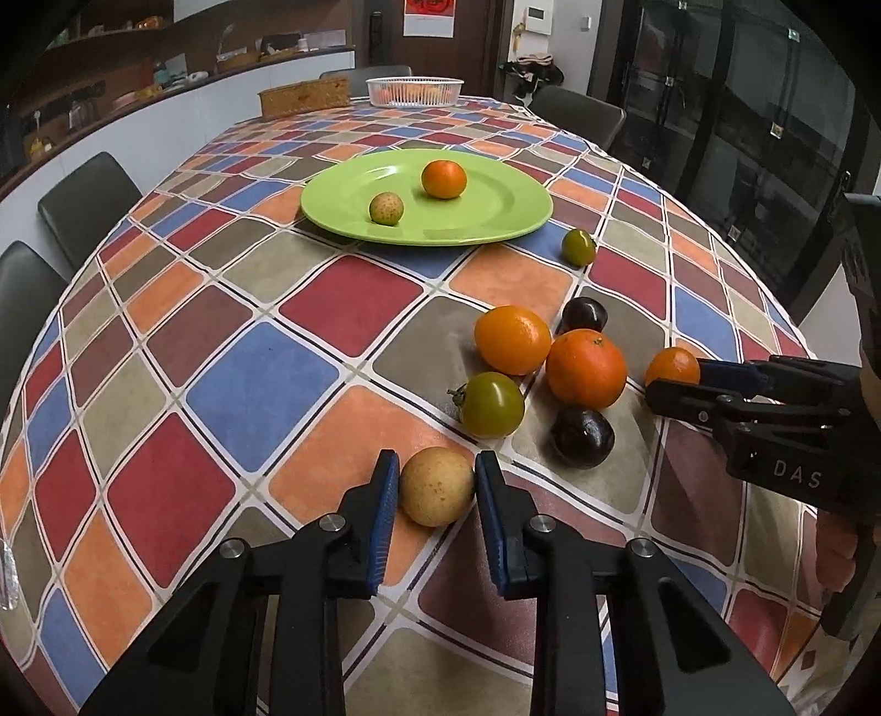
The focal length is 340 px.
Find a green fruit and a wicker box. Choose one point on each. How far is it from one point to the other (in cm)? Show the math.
Green fruit: pixel (490, 403), depth ≈ 12.9 cm
Wicker box: pixel (328, 93), depth ≈ 64.1 cm
Gap across the image ≈ 82.6 cm
Depth gap = 64.1 − 12.9 = 51.2 cm
Straight-line distance = √(gap across the image² + depth gap²) = √(82.6² + 51.2²) = 97.2 cm
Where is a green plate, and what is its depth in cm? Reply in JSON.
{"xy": [500, 205], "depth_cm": 27.1}
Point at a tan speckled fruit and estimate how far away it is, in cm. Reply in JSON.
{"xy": [435, 478], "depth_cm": 10.7}
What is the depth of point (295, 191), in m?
0.29
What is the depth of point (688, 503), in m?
0.12
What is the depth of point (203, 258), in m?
0.23
